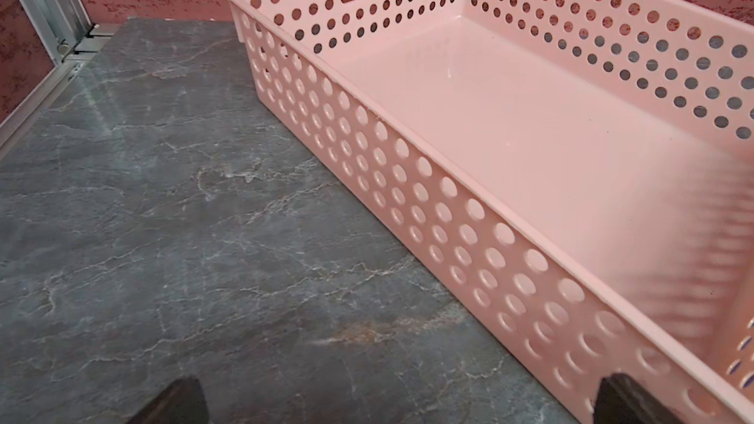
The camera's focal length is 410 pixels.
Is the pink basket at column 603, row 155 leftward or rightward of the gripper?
Right.

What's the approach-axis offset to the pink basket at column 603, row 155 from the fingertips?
Roughly 7.8 inches.

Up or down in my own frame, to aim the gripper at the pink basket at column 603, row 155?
Down.

